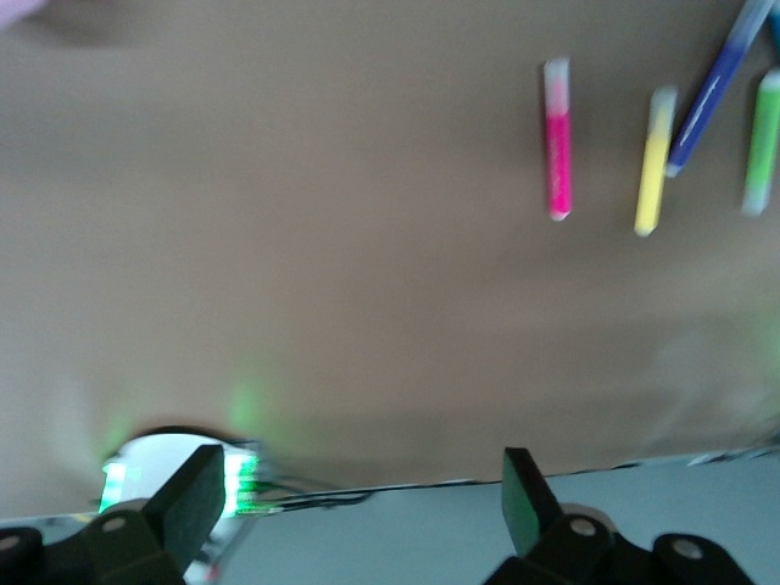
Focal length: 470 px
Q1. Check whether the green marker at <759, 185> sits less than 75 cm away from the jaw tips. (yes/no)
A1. Yes

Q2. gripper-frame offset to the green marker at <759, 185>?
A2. Right 31.7 cm / up 13.5 cm / forward 24.2 cm

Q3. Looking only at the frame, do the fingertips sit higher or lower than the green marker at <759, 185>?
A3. Lower

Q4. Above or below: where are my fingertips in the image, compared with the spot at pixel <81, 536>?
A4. Above

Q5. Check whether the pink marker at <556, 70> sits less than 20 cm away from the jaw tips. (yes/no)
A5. No

